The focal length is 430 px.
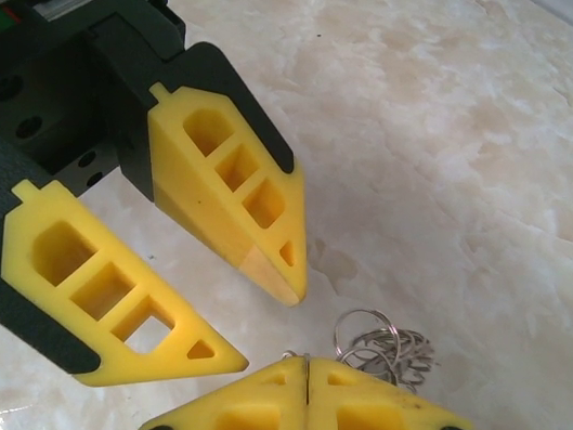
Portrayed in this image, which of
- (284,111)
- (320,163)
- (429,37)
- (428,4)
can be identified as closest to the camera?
(320,163)

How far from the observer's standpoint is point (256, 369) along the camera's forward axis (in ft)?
0.867

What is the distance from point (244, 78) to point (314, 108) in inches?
2.99

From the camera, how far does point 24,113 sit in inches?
3.92

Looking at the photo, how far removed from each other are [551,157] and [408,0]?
255 mm

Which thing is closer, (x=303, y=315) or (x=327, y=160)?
(x=303, y=315)

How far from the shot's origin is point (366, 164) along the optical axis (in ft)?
1.168

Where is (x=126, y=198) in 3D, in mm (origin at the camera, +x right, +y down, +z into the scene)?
(-122, -12, 330)

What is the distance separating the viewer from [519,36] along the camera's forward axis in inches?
18.28

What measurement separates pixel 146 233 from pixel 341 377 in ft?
0.851

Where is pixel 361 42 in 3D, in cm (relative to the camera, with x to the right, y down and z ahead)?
(7.9, -18.1, 44.5)

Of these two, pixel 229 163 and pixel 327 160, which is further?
pixel 327 160

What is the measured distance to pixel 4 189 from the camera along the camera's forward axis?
0.281 ft

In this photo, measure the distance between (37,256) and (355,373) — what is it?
68 mm

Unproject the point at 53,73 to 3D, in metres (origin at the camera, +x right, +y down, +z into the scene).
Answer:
(-0.053, -0.032, 0.099)

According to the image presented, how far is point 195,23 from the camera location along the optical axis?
45.2 cm

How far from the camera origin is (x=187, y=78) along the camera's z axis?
0.105m

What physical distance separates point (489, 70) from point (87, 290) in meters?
0.452

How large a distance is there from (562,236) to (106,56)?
0.347 metres

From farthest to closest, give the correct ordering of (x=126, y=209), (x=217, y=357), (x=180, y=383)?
(x=126, y=209) → (x=180, y=383) → (x=217, y=357)

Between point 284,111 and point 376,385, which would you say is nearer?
point 376,385

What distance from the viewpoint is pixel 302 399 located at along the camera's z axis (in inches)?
2.83

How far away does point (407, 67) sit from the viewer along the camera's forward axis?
1.399 ft
